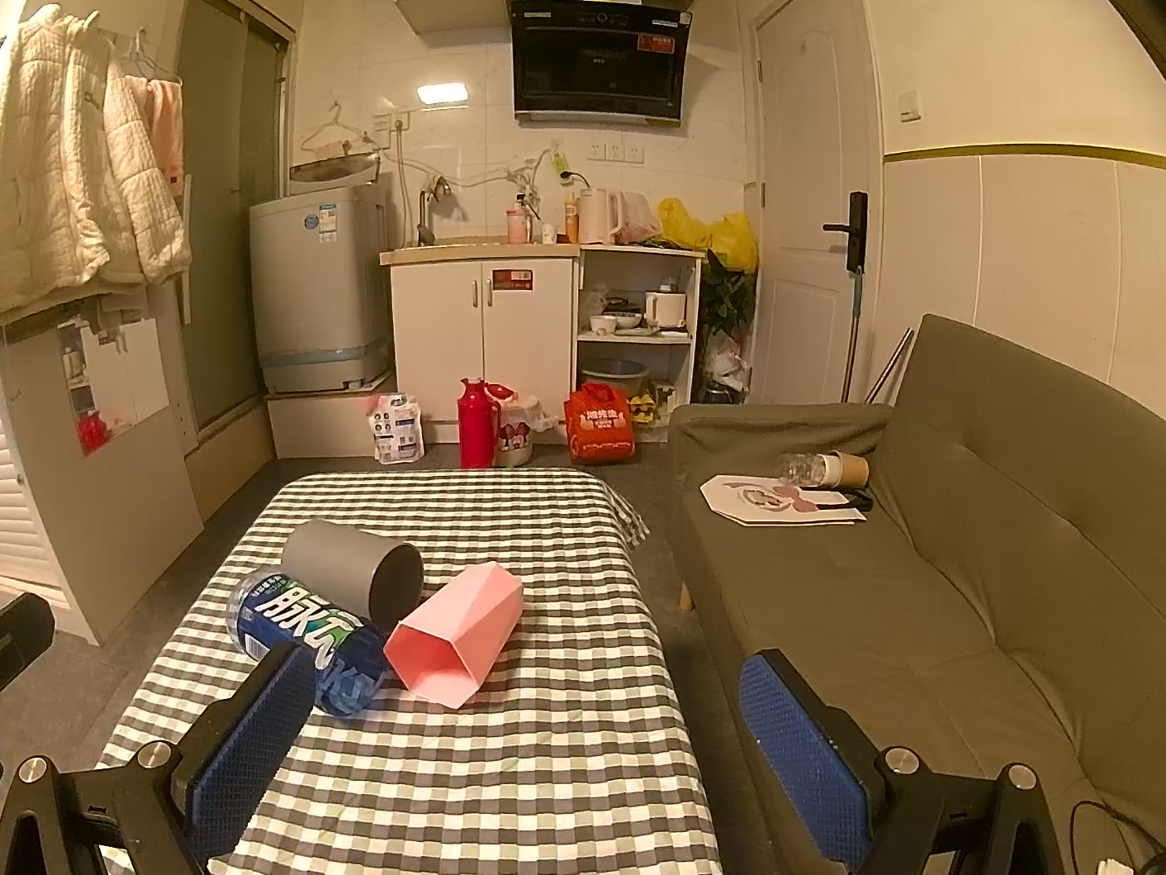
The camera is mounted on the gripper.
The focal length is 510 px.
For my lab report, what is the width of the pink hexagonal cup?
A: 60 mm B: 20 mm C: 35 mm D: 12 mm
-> A
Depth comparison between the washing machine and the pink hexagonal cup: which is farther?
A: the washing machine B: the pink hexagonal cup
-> A
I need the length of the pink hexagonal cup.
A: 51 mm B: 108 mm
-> B
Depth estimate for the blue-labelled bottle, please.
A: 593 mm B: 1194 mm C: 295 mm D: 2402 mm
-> C
